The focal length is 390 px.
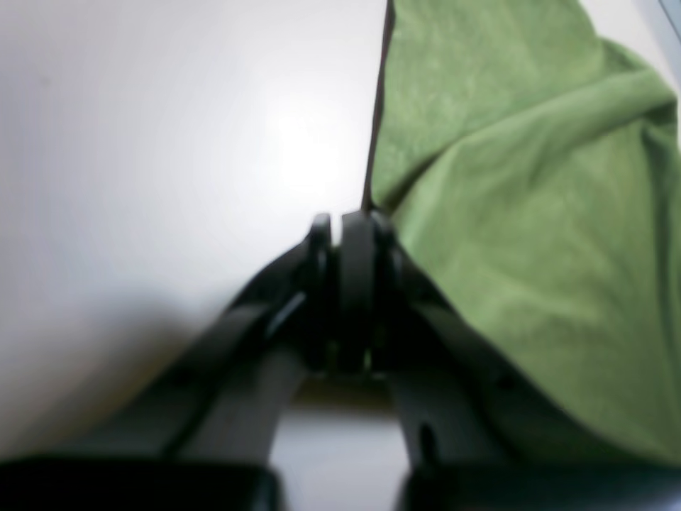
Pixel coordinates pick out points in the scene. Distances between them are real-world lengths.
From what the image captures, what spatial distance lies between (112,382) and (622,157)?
393mm

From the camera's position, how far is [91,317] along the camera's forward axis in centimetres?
13.9

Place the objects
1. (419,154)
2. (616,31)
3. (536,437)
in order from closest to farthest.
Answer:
(536,437), (419,154), (616,31)

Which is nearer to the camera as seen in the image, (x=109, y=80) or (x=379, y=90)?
(x=109, y=80)

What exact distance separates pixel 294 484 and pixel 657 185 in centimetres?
39.9

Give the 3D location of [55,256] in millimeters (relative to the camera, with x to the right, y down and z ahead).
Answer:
(-100, 0, 136)

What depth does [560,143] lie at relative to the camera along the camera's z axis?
278 mm

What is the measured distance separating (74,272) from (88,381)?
3.9cm

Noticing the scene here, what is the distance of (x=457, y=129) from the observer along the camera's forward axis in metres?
0.229

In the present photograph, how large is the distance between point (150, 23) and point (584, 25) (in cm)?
33.5

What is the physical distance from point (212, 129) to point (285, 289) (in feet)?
0.361

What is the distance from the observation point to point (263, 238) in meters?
0.173

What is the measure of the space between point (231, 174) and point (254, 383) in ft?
0.382

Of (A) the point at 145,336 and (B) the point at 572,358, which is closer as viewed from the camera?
(A) the point at 145,336

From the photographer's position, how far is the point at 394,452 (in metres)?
0.196

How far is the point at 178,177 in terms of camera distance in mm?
158

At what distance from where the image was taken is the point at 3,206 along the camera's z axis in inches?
5.12

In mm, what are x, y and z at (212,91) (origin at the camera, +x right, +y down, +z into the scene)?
(-56, -71, 169)

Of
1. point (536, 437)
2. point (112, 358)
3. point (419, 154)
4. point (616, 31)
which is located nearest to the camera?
point (536, 437)

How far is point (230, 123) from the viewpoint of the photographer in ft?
0.561

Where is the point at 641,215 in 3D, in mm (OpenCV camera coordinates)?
(262, -35, 331)

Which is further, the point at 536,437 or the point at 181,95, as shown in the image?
the point at 181,95

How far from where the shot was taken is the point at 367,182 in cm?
20.0
